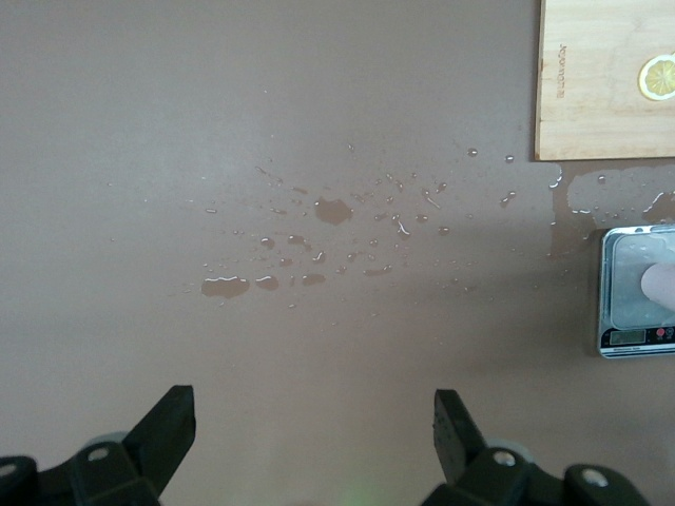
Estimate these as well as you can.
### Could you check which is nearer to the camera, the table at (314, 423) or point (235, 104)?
point (235, 104)

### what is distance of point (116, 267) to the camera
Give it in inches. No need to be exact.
24

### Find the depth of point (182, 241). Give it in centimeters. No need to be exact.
61

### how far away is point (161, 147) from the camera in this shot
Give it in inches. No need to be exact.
23

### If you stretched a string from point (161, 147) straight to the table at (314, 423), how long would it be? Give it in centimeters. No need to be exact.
49

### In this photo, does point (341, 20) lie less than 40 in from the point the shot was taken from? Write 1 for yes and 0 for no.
1

